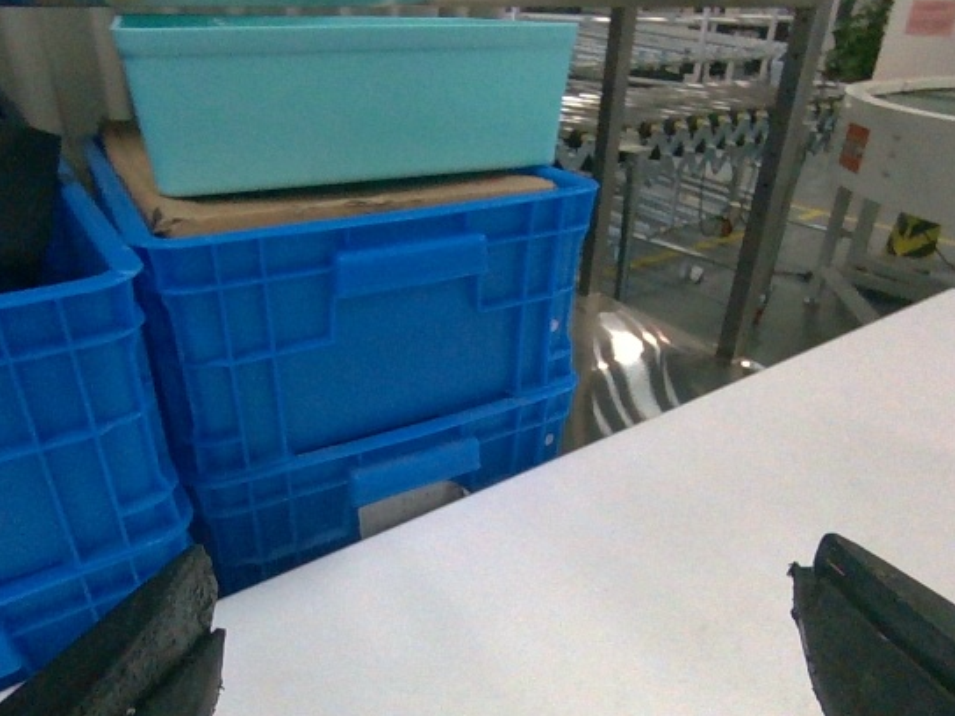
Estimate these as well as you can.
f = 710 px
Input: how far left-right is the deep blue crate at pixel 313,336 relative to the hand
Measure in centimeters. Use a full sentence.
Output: The lateral move that lines the hand up with the deep blue crate at pixel 313,336 is 9.3 cm left.
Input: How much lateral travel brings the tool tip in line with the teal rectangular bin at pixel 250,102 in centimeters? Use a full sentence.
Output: With respect to the gripper tips, the lateral displacement of the teal rectangular bin at pixel 250,102 is 13.2 cm left.
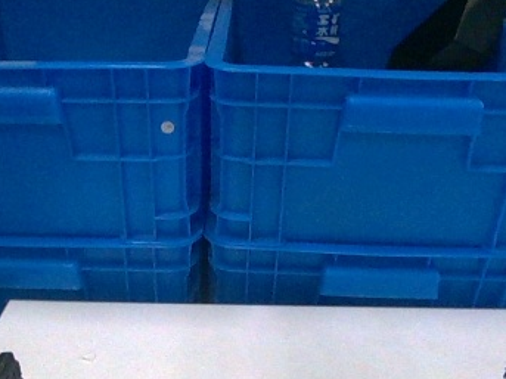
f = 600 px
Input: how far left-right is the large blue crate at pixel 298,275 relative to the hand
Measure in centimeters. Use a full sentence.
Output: The lateral move that lines the hand up with the large blue crate at pixel 298,275 is 6.3 cm right.
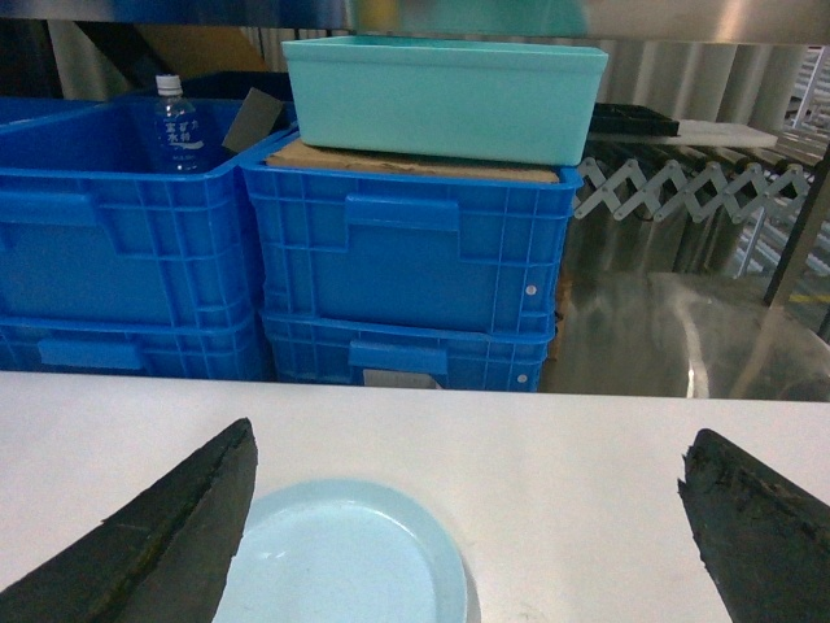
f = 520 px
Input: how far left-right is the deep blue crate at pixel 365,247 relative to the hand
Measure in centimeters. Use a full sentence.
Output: The lateral move that lines the hand up with the deep blue crate at pixel 365,247 is 7.1 cm left.
